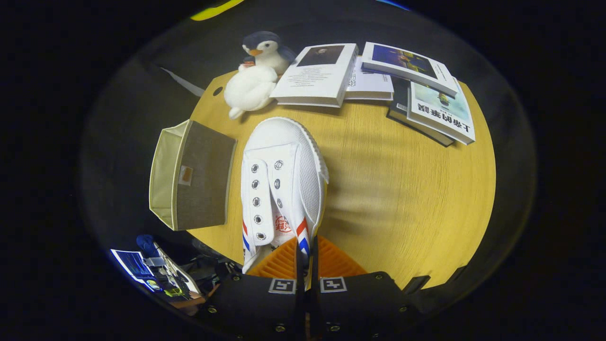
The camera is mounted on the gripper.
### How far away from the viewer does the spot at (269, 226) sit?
0.123 meters

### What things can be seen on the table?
A white shoe, books, a penguin toy, a white soft-looking object and a fabric bin.

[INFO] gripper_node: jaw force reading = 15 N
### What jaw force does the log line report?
15 N

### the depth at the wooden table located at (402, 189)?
0.268 meters

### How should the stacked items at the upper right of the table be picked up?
Lift them one at a time from the top, holding each firmly so it stays closed and the pile does not slide.

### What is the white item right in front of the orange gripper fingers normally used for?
It is worn on the foot for walking.

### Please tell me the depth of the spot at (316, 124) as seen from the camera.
0.343 meters

